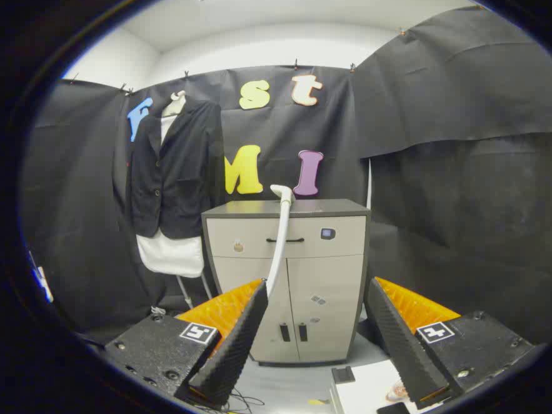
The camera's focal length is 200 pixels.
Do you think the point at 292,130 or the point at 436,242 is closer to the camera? point at 436,242
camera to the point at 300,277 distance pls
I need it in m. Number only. 0.644
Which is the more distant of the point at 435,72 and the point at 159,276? point at 159,276
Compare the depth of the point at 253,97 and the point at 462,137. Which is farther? point at 253,97
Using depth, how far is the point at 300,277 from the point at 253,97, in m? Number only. 1.188
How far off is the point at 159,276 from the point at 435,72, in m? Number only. 2.188
